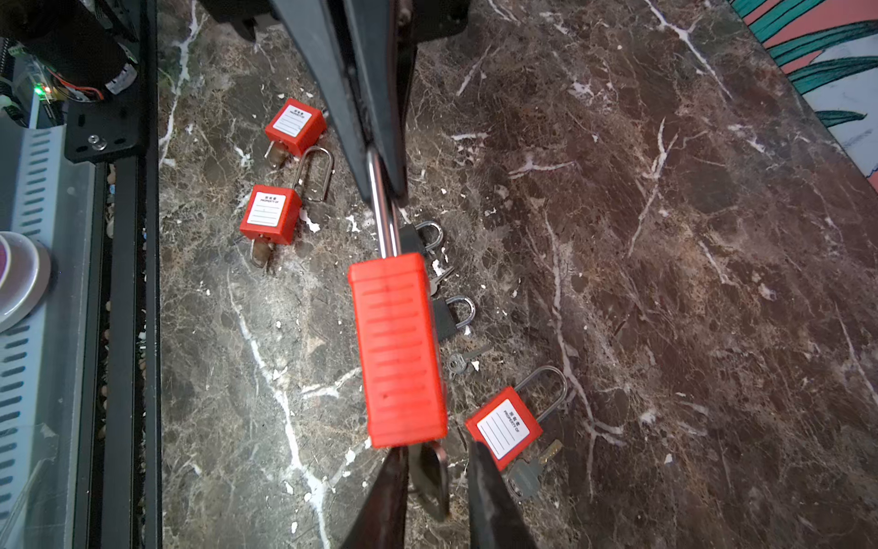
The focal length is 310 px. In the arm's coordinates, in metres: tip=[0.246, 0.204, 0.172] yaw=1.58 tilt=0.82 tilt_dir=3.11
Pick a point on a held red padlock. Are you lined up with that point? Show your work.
Held red padlock: pixel (398, 351)
Where the gripper would land if it went straight down: (431, 459)
Gap right in the image ~ -0.009 m
Gap up in the image ~ 0.026 m
Image right, in the arm's axes = (cos(yaw), sin(yaw)) = (cos(1.58), sin(1.58)) = (-0.009, 1.000)
Image up, in the arm's axes = (-sin(yaw), cos(yaw)) = (-1.000, -0.009)
Move = gap right * image right + gap up * image up = -0.009 * (-0.009, 1.000) + 0.026 * (-1.000, -0.009) = (-0.026, -0.009) m
New position = tip + move = (0.246, 0.204) + (-0.026, -0.009) = (0.220, 0.195) m
Length of the move = sqrt((-0.026)**2 + (-0.009)**2) = 0.028 m
Lined up (within 0.02 m)? 0.028 >= 0.02, so no
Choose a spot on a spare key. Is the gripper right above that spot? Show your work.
Spare key: pixel (458, 364)
Where the gripper would land if it went straight down: (431, 459)
Gap right in the image ~ 0.028 m
Gap up in the image ~ 0.043 m
Image right, in the arm's axes = (cos(yaw), sin(yaw)) = (cos(1.58), sin(1.58)) = (-0.009, 1.000)
Image up, in the arm's axes = (-sin(yaw), cos(yaw)) = (-1.000, -0.009)
Move = gap right * image right + gap up * image up = 0.028 * (-0.009, 1.000) + 0.043 * (-1.000, -0.009) = (-0.043, 0.028) m
New position = tip + move = (0.246, 0.204) + (-0.043, 0.028) = (0.203, 0.232) m
Length of the move = sqrt((-0.043)**2 + 0.028**2) = 0.051 m
Lined up (within 0.02 m)? 0.051 >= 0.02, so no
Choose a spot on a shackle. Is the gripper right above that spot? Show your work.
Shackle: pixel (385, 223)
Where the gripper would land if it went straight down: (431, 459)
Gap right in the image ~ -0.014 m
Gap up in the image ~ 0.062 m
Image right, in the arm's axes = (cos(yaw), sin(yaw)) = (cos(1.58), sin(1.58)) = (-0.009, 1.000)
Image up, in the arm's axes = (-sin(yaw), cos(yaw)) = (-1.000, -0.009)
Move = gap right * image right + gap up * image up = -0.014 * (-0.009, 1.000) + 0.062 * (-1.000, -0.009) = (-0.062, -0.015) m
New position = tip + move = (0.246, 0.204) + (-0.062, -0.015) = (0.184, 0.189) m
Length of the move = sqrt((-0.062)**2 + (-0.015)**2) = 0.064 m
Lined up (within 0.02 m)? 0.064 >= 0.02, so no
